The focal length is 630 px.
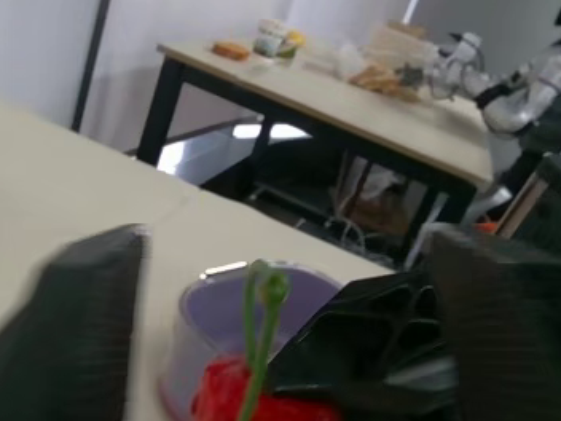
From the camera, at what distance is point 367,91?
1.696 meters

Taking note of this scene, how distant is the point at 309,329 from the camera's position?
128mm

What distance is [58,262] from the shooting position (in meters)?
0.079

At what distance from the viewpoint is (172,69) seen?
4.478 feet

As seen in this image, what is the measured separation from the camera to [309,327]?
13.0cm

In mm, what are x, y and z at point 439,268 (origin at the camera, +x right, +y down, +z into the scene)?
(24, 9, 99)

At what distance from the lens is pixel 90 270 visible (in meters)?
0.076

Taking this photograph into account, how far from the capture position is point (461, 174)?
124.1 centimetres

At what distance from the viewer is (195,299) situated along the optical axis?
37.4 cm

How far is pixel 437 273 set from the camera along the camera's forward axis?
100mm
